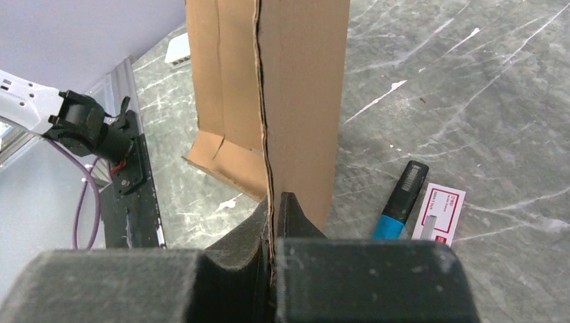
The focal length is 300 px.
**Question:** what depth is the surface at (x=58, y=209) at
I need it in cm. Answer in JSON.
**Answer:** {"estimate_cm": 64.0}

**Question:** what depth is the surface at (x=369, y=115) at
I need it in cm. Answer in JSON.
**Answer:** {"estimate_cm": 40.7}

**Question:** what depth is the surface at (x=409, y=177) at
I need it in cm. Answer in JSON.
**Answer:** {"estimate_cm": 33.8}

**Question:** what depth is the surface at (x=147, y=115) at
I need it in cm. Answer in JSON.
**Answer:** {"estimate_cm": 63.6}

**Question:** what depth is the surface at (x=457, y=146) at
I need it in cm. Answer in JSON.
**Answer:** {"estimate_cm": 34.1}

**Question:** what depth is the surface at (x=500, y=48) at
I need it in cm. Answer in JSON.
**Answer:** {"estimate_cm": 36.3}

